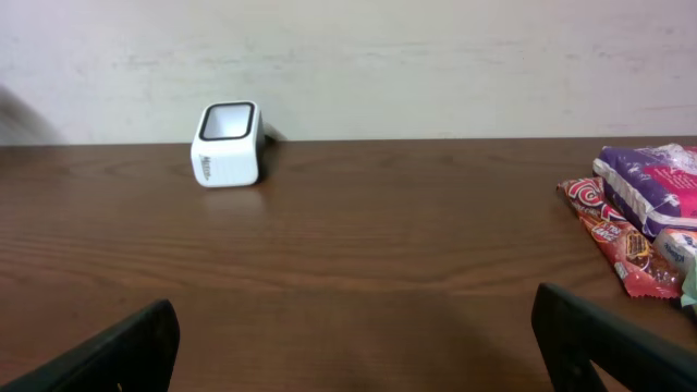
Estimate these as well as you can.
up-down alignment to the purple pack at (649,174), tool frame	57 millimeters down
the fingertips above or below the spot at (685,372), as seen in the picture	above
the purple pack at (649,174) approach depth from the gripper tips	259 millimeters
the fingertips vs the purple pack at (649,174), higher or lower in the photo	lower
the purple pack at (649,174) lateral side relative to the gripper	right
